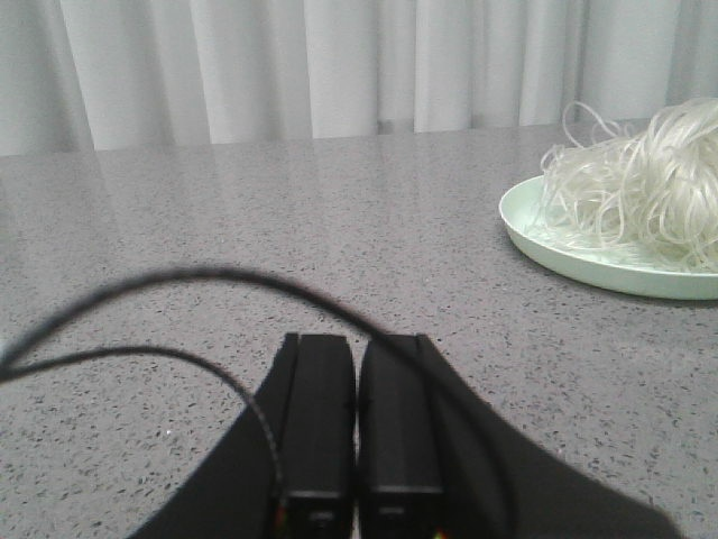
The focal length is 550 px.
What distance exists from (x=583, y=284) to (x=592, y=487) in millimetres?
266

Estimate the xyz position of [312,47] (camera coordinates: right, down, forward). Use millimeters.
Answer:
(-57, -234, 658)

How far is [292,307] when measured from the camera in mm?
313

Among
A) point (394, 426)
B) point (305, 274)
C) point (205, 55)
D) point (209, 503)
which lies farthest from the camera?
point (205, 55)

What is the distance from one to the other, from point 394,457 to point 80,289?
330mm

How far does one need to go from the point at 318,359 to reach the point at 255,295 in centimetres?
23.3

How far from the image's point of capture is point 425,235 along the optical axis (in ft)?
1.294

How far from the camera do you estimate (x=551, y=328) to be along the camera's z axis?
0.905 feet

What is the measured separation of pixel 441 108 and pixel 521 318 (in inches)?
17.71

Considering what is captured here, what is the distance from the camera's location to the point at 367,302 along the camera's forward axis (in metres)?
0.312

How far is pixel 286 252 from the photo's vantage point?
0.385m

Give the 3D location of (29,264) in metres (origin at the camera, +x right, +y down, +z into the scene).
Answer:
(-0.236, 0.014, 0.397)

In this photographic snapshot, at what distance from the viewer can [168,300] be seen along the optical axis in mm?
333

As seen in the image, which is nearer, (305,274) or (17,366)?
(17,366)

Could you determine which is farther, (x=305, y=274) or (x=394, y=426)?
(x=305, y=274)

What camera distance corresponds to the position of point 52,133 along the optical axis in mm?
737

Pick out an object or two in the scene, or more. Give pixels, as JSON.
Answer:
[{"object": "plate", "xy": [562, 241]}, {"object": "black cable", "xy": [191, 275]}]

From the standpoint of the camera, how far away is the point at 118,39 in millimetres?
691
